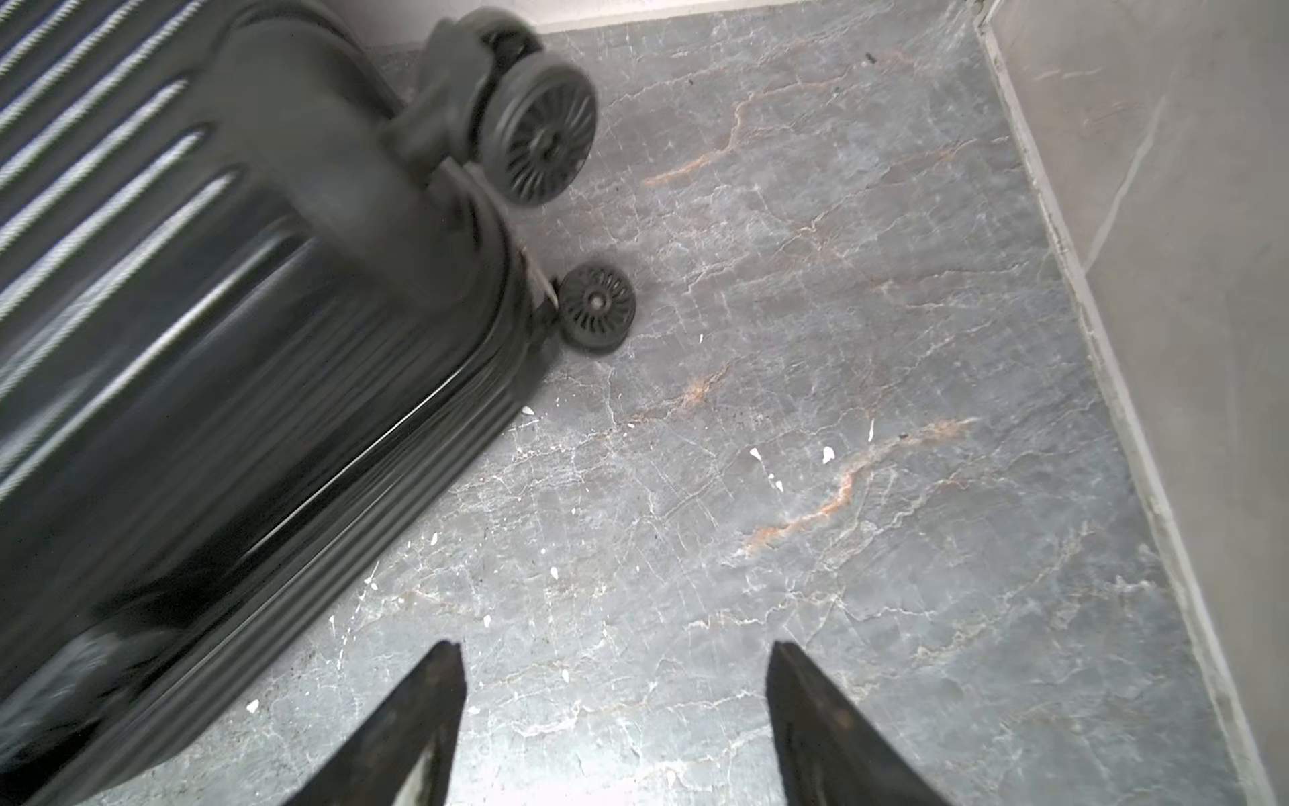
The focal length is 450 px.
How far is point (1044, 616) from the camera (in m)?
0.27
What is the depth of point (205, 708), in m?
0.24
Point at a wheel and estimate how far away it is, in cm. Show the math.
Location: (597, 295)
Opposite edges: (595, 262), (598, 352)
Apparent size = sqrt((598 - 595)^2 + (352 - 262)^2) = 90 px
True size: about 6.8 cm
Distance = focal length * true size / apparent size = 450 * 6.8 / 90 = 34.0 cm
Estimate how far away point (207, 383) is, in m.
0.15
